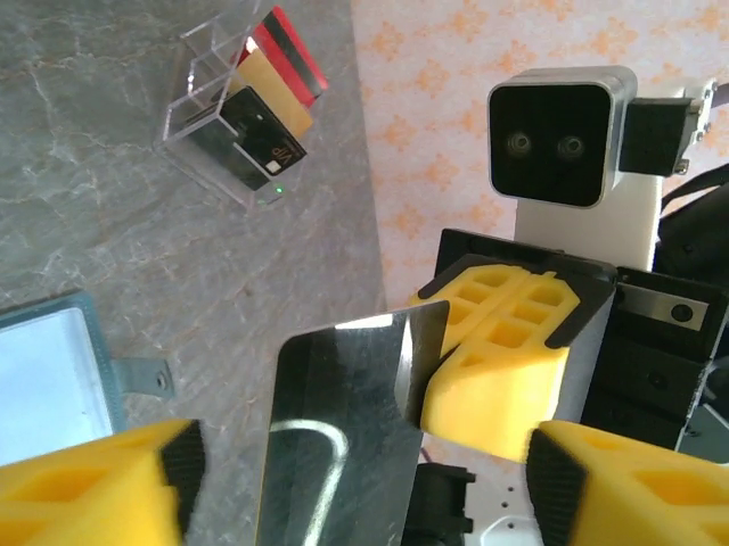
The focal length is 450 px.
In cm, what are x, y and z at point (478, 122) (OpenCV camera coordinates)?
(18.1, -22.9, 67.4)

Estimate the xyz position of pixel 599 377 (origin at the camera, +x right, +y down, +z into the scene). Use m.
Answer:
(0.085, 0.036, 0.157)

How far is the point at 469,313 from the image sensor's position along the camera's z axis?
5.16 inches

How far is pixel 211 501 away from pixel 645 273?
31.1 cm

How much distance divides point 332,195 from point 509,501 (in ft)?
1.25

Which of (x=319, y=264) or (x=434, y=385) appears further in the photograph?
(x=319, y=264)

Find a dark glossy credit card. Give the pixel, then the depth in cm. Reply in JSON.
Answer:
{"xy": [343, 445], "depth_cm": 9.3}

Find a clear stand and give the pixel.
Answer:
(218, 108)

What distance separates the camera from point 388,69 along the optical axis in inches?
27.76

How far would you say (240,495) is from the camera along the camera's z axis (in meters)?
0.35

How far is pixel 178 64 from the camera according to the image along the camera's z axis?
1.024 ft

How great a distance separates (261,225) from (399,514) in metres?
0.31

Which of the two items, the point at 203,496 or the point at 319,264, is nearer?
the point at 203,496

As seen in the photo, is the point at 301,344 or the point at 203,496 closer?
the point at 301,344

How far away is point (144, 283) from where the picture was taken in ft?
0.90

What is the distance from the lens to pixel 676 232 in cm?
19.5

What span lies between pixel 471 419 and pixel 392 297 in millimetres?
646

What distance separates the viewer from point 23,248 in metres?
0.21

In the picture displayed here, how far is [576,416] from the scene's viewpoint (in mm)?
135
